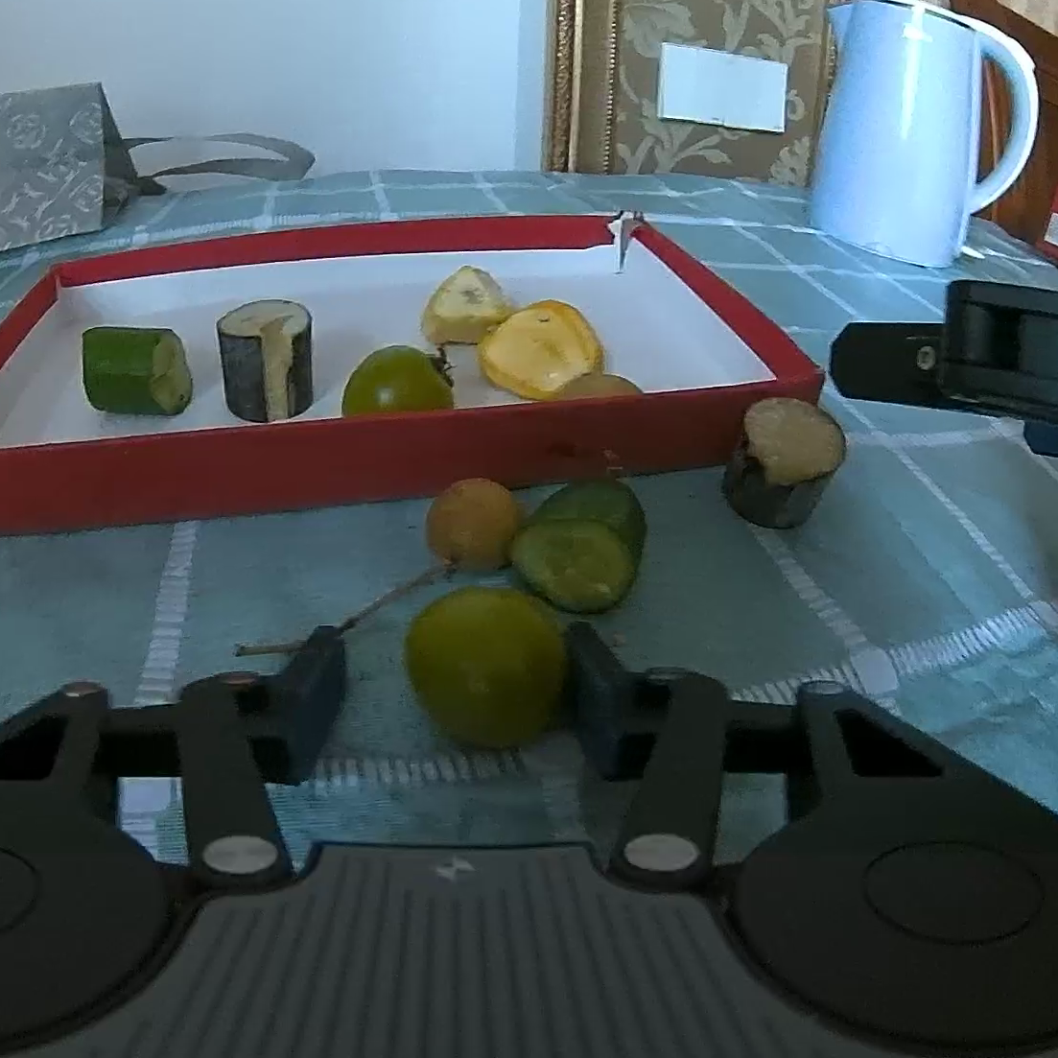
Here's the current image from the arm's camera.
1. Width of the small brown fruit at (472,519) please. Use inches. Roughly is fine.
approximately 1in
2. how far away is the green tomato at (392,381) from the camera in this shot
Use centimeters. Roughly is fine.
approximately 23cm
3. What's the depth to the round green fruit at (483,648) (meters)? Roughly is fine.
approximately 0.13m
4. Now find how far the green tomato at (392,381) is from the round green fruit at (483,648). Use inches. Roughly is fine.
approximately 5in
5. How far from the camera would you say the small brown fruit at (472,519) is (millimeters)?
approximately 190mm
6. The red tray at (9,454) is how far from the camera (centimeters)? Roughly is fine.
approximately 19cm
